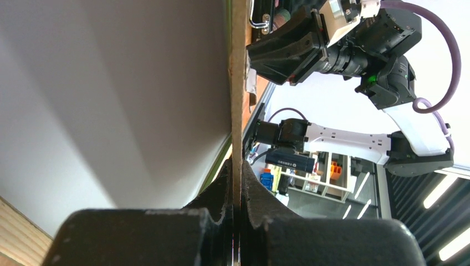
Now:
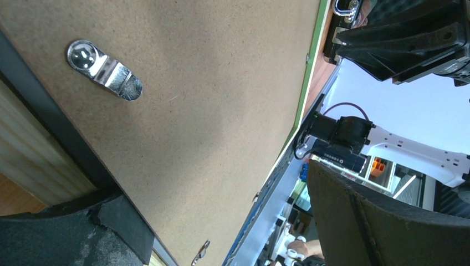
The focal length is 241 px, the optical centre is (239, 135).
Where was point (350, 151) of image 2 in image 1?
[293, 150]
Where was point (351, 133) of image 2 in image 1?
[291, 133]
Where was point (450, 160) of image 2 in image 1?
[375, 141]
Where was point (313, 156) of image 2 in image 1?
[269, 166]
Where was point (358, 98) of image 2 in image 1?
[298, 104]
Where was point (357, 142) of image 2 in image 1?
[297, 140]
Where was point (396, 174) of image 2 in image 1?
[352, 174]
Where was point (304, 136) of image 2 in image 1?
[250, 143]
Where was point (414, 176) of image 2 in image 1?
[368, 173]
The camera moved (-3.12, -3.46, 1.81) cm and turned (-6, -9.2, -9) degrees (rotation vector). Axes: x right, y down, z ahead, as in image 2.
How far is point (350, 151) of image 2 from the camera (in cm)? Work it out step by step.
Same point in image 1: (293, 150)
Lens distortion: small
Without the rotation = (293, 150) rotated by (6, 9.2, 9) degrees = (334, 137)
Shift in x = 334 - 350 = -16 px
Pixels from centre = 334 - 239 = 95 px
Depth = (focal length · move right - pixels from centre · move ahead) / shift = (241 · (-3.12) - 95 · 1.81) / (-16) = (-751.92 - 171.95) / (-16) = -923.87 / (-16) = 57.7 cm
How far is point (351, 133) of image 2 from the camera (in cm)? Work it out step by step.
Same point in image 1: (291, 133)
Lens distortion: small
Without the rotation = (291, 133) rotated by (6, 9.2, 9) degrees = (335, 119)
Shift in x = 335 - 351 = -16 px
Pixels from centre = 335 - 239 = 96 px
Depth = (focal length · move right - pixels from centre · move ahead) / shift = (241 · (-3.12) - 96 · 1.81) / (-16) = (-751.92 - 173.76) / (-16) = -925.68 / (-16) = 57.9 cm
